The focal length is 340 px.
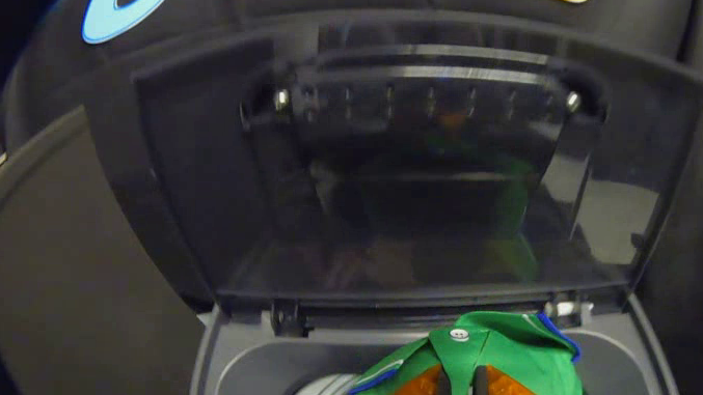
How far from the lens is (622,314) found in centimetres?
22.4

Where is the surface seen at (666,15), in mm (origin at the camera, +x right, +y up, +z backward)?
(589, 501, -359)

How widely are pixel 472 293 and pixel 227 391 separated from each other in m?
0.258

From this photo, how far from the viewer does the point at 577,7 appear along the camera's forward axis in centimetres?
42.5

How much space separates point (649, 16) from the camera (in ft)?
1.244

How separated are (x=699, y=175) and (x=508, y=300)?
0.623 m

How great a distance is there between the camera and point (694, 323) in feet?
1.316

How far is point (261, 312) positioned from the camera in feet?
1.065

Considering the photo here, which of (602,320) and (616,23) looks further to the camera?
(616,23)

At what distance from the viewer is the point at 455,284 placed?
0.272 m

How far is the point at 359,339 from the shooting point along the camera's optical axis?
0.283m

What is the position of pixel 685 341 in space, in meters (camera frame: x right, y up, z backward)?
(0.760, -0.400, -0.413)

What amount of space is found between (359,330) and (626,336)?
0.839 feet

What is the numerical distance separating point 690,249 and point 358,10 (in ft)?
2.961

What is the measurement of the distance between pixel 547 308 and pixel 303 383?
0.913 ft

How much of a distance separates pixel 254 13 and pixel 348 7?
0.583ft

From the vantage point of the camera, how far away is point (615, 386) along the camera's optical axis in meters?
0.179

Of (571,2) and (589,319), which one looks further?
(571,2)

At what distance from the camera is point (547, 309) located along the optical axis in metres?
0.245

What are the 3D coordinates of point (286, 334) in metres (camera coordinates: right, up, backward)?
(-0.075, -0.148, -0.303)
